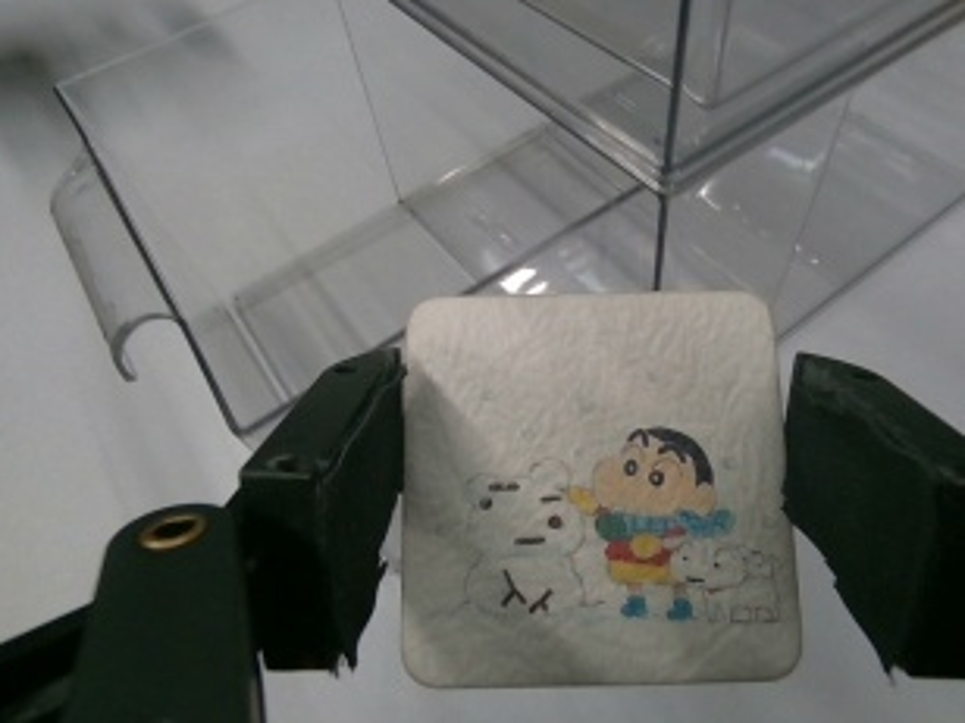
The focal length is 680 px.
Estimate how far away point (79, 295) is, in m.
0.287
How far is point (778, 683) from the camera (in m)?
0.181
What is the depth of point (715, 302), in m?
0.104
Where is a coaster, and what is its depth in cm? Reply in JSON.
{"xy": [596, 536], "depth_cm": 9.2}
